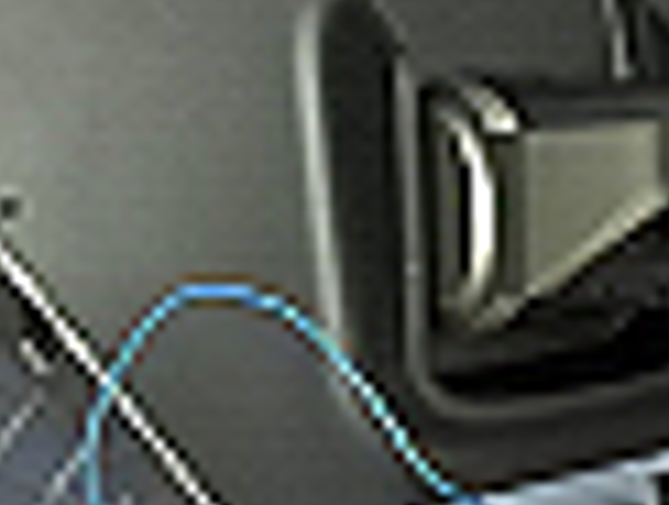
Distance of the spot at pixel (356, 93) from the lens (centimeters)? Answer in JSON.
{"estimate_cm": 49.3}
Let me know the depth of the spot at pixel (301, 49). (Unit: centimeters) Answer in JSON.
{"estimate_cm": 50.1}
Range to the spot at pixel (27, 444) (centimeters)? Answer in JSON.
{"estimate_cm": 76.2}
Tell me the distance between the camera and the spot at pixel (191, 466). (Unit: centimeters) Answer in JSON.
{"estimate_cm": 47.0}
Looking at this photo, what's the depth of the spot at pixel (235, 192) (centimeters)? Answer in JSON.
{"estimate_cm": 48.6}
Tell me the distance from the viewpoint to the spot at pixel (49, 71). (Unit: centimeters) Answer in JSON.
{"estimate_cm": 46.1}
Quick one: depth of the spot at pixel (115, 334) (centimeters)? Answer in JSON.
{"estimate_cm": 46.3}
